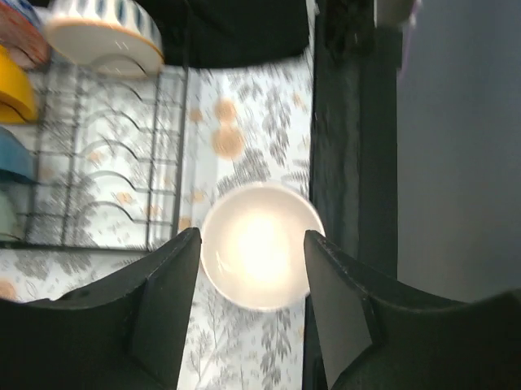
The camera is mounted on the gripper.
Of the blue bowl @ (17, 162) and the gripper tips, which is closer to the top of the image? The blue bowl @ (17, 162).
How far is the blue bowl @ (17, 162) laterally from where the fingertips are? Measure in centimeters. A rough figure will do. Left 23 cm.
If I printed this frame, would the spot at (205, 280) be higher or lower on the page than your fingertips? Lower.
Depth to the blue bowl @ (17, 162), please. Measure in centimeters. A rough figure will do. ~31 cm.
